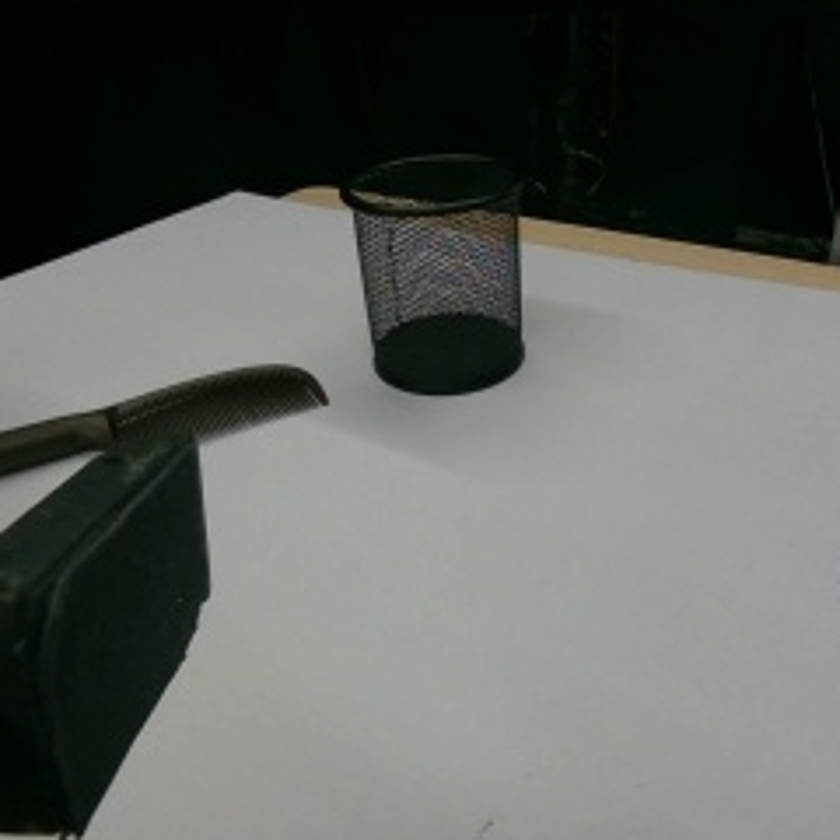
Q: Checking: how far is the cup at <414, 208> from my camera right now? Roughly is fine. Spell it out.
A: three hundred thirty-two millimetres
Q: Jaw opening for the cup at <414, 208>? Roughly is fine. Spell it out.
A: seventy-seven millimetres
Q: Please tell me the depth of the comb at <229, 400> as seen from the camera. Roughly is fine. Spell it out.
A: three hundred eighty-seven millimetres
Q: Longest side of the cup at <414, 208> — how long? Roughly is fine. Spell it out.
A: one hundred twenty-eight millimetres
